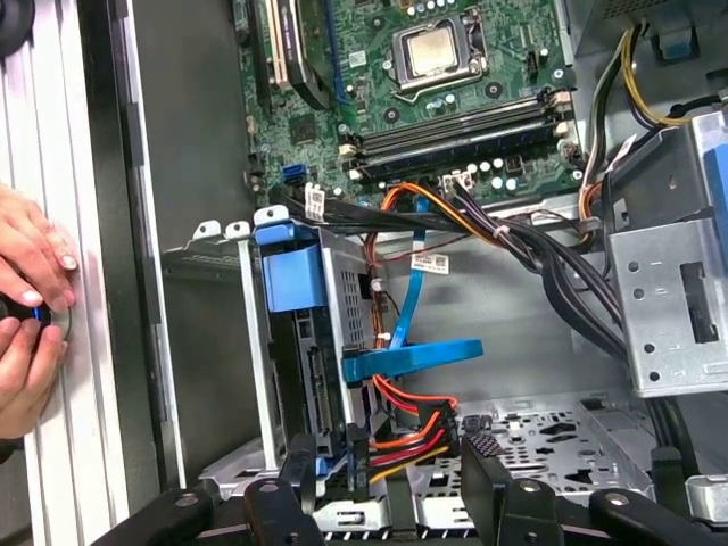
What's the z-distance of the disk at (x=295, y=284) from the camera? About 8.1 inches
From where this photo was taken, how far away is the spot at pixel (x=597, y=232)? About 11.0 inches
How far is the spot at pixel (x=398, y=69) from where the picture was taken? About 13.2 inches
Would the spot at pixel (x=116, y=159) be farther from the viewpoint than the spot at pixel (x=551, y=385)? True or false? False
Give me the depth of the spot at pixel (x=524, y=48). About 12.5 inches
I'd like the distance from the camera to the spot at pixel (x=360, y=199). About 13.5 inches
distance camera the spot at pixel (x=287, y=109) About 14.3 inches
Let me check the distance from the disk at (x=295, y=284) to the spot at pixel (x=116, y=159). About 4.1 inches
